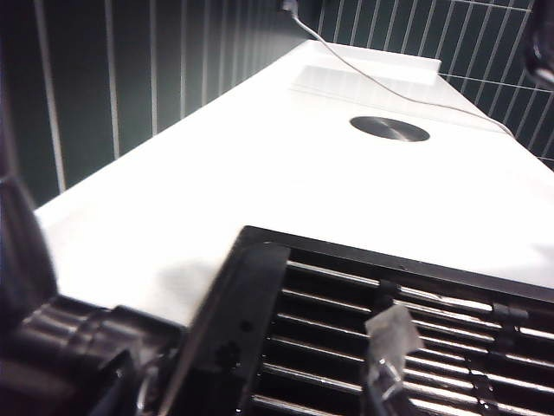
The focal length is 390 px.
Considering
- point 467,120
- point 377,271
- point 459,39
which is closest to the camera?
point 377,271

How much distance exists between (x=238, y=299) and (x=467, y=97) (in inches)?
70.46

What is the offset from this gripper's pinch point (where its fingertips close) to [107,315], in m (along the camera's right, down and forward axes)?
(-0.059, 0.003, 0.057)

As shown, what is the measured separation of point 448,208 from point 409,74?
1.164 metres

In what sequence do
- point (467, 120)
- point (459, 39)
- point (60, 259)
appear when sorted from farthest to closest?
point (459, 39)
point (467, 120)
point (60, 259)

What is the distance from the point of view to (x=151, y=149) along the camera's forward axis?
1.354 ft

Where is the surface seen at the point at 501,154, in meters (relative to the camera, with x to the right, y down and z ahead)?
(0.422, -0.105, 0.767)

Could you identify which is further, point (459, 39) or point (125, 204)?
point (459, 39)

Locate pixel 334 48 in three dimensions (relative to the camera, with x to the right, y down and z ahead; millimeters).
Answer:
(220, -704, 1727)

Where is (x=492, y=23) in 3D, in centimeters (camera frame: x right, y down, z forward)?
(86.3, -76.6, 163.2)

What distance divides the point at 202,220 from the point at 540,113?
1.857 metres

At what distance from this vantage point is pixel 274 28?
0.973 m

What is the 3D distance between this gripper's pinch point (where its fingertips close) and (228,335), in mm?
176

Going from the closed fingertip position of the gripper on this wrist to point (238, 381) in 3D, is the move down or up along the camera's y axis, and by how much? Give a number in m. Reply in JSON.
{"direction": "down", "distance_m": 0.064}

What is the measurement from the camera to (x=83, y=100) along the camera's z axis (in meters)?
0.300

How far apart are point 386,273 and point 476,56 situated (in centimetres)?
167.2

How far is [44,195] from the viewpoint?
10.99 inches

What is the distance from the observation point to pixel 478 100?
5.780 feet

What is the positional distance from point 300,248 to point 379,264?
75 millimetres

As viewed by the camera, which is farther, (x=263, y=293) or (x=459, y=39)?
(x=459, y=39)

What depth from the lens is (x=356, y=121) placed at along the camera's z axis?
2.801 ft

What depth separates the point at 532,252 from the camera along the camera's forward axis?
1.450ft

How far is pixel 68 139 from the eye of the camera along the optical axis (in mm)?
292

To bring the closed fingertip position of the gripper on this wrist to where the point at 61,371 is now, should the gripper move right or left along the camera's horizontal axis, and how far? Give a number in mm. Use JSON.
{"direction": "left", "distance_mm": 69}

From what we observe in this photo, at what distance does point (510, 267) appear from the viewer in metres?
0.407

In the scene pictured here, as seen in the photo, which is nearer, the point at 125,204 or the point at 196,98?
the point at 125,204

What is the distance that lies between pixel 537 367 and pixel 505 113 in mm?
1696
